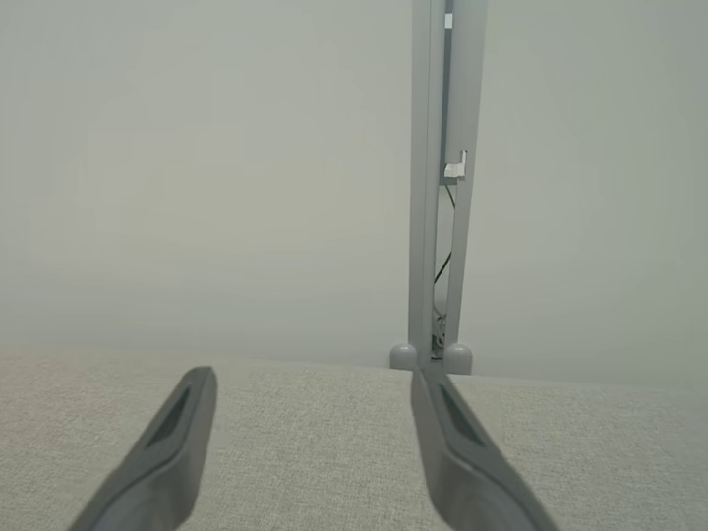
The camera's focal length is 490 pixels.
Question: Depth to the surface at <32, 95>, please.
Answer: 25.2 inches

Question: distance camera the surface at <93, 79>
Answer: 24.6 inches

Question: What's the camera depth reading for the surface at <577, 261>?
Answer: 24.7 inches

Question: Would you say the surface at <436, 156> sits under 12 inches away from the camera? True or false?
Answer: false

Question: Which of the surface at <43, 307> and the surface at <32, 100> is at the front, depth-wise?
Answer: the surface at <32, 100>

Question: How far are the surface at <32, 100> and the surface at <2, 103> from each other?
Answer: 1.9 inches

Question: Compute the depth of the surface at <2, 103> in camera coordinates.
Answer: 25.5 inches

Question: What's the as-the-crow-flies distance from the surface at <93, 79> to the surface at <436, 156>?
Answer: 17.3 inches

